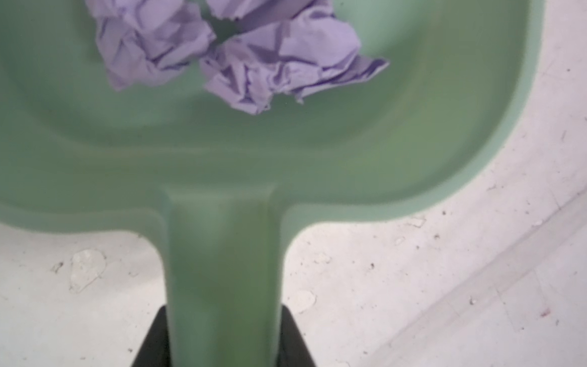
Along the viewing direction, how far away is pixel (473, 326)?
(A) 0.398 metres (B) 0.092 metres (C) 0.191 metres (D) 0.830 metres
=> C
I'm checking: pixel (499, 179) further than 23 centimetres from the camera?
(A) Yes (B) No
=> B
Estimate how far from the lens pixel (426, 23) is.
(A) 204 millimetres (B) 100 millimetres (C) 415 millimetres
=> B
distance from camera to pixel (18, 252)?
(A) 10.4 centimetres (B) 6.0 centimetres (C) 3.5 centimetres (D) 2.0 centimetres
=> A
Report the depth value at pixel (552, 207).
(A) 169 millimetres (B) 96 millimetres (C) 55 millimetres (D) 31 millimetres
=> A
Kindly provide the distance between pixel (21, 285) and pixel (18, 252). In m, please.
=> 0.013 metres.
